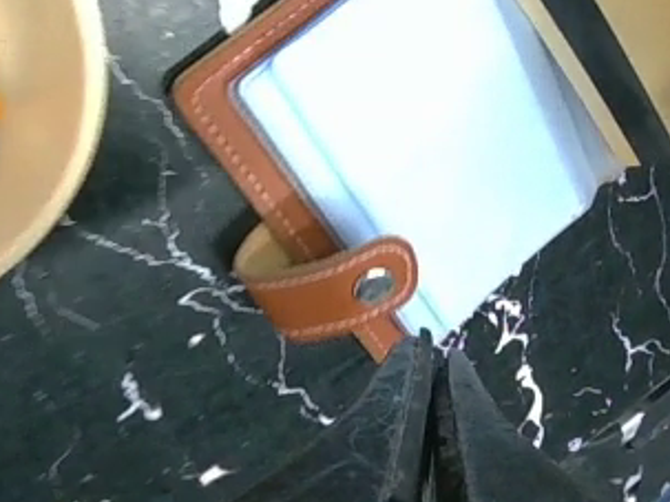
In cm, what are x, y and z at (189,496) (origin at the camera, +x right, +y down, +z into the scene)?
(-3.7, 6.4, 23.1)

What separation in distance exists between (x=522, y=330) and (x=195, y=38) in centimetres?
14.1

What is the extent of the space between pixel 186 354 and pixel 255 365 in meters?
0.019

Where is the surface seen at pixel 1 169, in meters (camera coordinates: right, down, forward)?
(-0.054, -0.013, 0.148)

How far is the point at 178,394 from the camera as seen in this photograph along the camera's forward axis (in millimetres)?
215

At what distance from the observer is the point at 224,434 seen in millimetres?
227

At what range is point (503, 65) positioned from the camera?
0.665 feet

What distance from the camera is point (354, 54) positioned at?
0.184m

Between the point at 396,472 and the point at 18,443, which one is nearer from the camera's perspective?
the point at 396,472

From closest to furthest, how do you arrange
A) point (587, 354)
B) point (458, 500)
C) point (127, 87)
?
point (458, 500) < point (127, 87) < point (587, 354)

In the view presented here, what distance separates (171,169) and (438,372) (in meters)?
0.086

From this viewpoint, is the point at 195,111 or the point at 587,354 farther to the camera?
the point at 587,354

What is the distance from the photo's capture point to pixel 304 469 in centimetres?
9.1

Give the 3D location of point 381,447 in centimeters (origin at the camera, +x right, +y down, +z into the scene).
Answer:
(0.5, 2.2, 9.6)

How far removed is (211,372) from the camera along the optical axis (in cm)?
21.7

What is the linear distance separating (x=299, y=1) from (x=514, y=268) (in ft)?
0.319

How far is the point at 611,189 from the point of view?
258 mm

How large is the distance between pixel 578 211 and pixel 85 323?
0.433ft

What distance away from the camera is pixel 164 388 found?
212mm

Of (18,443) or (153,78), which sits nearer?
(153,78)

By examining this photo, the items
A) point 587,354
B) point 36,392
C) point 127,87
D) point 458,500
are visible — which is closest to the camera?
point 458,500

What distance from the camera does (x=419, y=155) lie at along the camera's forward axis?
0.664 feet

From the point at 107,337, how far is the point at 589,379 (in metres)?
0.171
